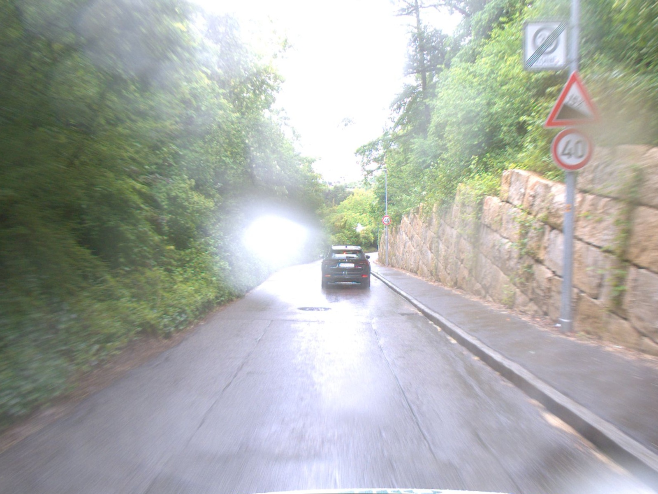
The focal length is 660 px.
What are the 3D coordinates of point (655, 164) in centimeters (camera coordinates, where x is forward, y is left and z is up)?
(826, -414, 100)

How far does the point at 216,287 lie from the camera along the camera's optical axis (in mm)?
15813

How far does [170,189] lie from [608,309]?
31.2 ft

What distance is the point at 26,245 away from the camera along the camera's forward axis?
923cm

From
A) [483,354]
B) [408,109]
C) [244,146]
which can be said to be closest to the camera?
[483,354]

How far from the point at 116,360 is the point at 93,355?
0.36 meters

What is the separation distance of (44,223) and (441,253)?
14.1 m

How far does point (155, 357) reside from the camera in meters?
9.04

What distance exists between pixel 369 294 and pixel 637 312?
43.4ft

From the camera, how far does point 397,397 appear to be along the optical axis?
6920 millimetres

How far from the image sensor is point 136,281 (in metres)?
11.9

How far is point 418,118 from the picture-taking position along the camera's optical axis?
48.2m

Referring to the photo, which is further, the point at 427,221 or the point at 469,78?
the point at 427,221

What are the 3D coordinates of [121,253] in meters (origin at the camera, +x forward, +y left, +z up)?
(11.91, 3.67, -0.12)

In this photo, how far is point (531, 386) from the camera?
709 cm

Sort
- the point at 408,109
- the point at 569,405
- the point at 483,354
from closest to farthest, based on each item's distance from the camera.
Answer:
the point at 569,405 < the point at 483,354 < the point at 408,109

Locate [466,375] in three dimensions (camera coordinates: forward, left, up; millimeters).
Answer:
(8276, -1725, -1536)

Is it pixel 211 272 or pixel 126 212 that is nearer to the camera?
pixel 126 212

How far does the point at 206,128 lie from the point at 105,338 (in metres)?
11.2

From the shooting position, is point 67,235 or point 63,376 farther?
point 67,235

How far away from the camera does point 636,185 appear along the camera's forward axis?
28.3 feet

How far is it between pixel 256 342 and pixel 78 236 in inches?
137

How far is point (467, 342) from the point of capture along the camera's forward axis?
10.6 m
